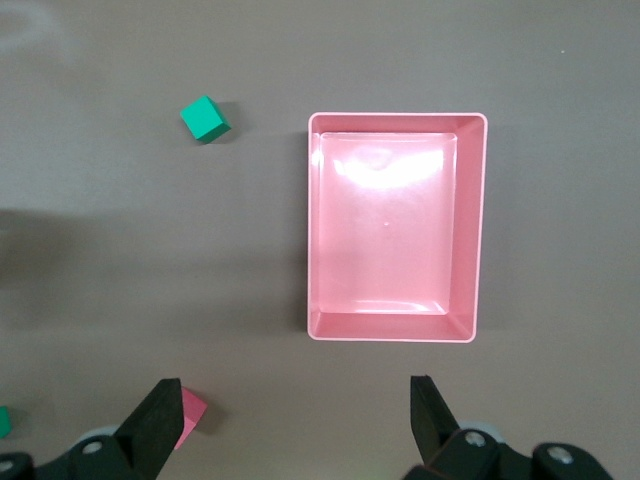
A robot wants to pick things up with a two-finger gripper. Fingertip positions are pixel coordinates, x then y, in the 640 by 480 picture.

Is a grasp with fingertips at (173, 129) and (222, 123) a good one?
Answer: No

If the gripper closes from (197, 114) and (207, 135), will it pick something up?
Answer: No

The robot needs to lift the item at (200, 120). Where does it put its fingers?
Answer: [[184, 133], [232, 107]]

